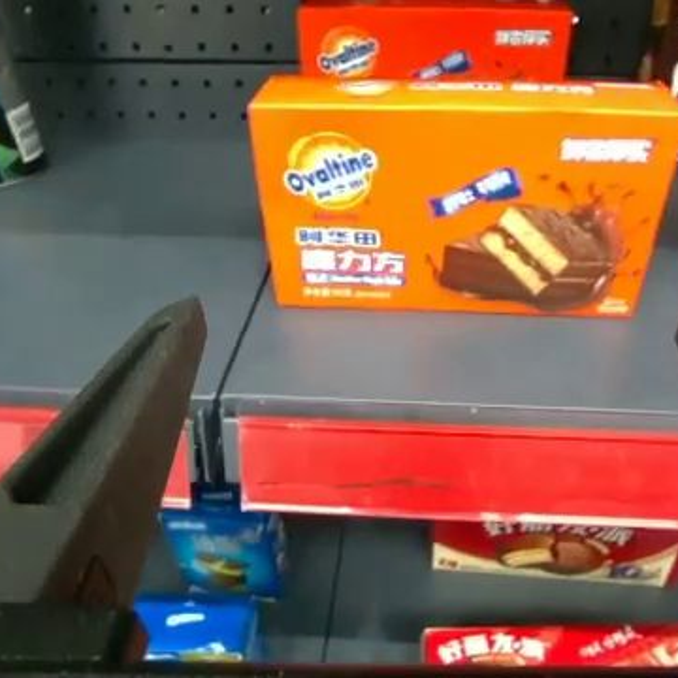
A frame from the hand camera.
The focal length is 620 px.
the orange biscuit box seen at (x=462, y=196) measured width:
10 centimetres
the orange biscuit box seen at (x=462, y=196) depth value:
26 centimetres
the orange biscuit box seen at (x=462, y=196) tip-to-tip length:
17 centimetres
